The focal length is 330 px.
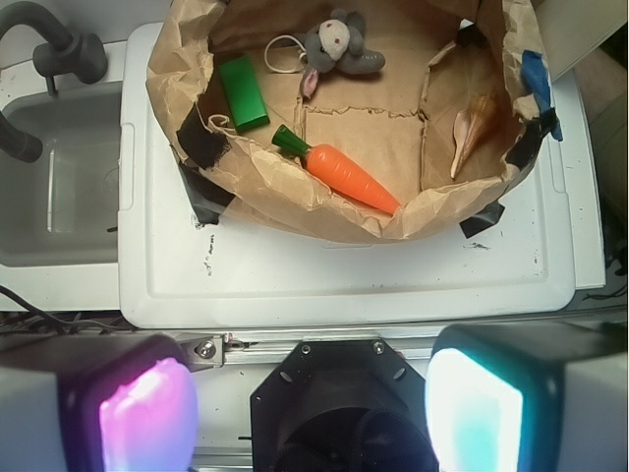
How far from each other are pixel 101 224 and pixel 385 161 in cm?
28.6

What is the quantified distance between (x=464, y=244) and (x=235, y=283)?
0.20 meters

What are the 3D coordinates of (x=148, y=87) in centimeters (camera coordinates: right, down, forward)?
(-9.6, -9.9, 20.2)

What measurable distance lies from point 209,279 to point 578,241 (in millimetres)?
338

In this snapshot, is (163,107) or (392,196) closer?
(163,107)

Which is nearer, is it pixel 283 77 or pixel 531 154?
pixel 531 154

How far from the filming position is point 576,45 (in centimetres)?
24.1

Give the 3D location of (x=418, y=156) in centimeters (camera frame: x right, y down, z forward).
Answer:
(10.4, -7.3, 28.1)

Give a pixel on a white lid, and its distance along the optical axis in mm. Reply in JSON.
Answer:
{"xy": [344, 275], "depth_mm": 283}

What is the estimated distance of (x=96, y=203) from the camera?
32.7 centimetres

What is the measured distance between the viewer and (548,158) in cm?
28.6

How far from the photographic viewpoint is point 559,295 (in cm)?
27.5

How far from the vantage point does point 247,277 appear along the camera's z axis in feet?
0.94

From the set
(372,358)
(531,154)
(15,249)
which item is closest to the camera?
(531,154)

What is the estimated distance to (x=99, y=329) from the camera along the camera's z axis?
0.31 metres

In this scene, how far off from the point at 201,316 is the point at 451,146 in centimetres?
26.4

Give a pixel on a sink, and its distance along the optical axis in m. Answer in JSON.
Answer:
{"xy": [60, 186], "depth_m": 0.338}

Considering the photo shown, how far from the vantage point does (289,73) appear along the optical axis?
293 millimetres

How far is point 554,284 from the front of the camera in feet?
0.91
